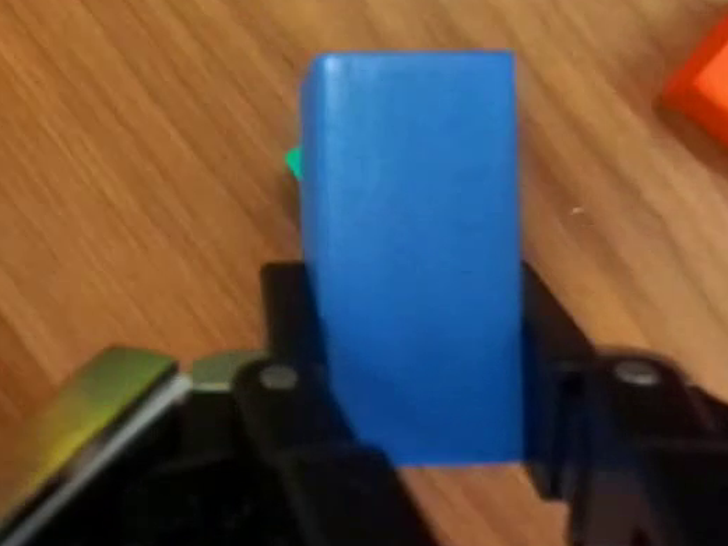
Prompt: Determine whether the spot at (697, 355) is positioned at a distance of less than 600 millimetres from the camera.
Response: Yes

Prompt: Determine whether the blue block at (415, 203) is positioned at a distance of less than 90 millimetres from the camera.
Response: No

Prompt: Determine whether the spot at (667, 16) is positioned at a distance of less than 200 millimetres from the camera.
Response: No

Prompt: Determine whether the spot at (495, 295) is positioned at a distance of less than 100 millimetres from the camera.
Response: No

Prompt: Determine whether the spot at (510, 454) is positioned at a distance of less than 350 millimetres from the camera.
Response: Yes

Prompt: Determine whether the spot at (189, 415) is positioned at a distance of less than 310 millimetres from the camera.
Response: Yes

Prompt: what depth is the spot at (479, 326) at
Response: Around 158 millimetres

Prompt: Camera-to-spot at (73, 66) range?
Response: Around 276 millimetres

